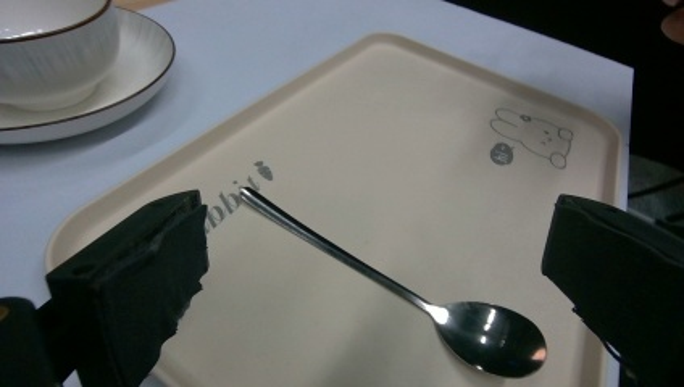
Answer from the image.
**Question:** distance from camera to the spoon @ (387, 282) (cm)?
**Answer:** About 19.3 cm.

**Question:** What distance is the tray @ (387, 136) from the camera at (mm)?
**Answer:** The camera is 284 mm from the tray @ (387, 136).

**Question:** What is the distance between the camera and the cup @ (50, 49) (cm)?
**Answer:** Maybe 19.7 cm.

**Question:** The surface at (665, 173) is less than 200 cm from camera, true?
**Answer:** Yep

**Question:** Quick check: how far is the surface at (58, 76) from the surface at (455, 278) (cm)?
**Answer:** Just about 26.6 cm.

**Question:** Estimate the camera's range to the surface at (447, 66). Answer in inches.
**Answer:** The camera is 14.9 in from the surface at (447, 66).

